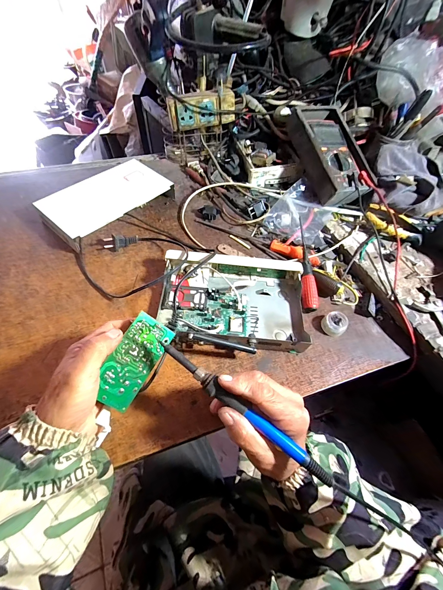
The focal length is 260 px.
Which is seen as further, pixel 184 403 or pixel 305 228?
pixel 305 228

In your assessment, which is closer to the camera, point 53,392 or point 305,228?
point 53,392

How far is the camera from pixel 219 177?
574 millimetres

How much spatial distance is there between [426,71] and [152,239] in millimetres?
651

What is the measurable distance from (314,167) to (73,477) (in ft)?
1.955

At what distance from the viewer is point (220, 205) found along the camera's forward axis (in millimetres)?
539

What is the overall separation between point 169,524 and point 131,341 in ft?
1.131

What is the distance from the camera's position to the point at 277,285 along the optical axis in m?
0.437

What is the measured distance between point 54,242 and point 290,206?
45.0 cm

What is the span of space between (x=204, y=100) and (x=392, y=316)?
1.741ft

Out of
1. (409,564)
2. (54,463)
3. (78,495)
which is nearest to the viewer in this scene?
(54,463)

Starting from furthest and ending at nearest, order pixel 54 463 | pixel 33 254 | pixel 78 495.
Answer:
pixel 33 254 > pixel 78 495 > pixel 54 463

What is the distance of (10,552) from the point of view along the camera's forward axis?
0.649ft

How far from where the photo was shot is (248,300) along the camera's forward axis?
1.368 feet

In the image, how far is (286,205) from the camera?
520 millimetres

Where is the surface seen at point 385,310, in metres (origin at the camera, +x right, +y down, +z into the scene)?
(0.270, 0.026, 0.425)

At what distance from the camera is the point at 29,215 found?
492 mm

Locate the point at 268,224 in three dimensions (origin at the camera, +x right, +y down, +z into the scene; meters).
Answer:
(0.089, -0.134, 0.487)

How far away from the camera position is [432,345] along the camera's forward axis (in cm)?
36.8

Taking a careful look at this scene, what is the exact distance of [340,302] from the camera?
42.8 cm

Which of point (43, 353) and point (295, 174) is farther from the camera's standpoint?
point (295, 174)

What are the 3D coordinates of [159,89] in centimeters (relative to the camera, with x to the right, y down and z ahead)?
(-13.0, -43.5, 54.4)

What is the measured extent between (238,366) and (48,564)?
0.827ft
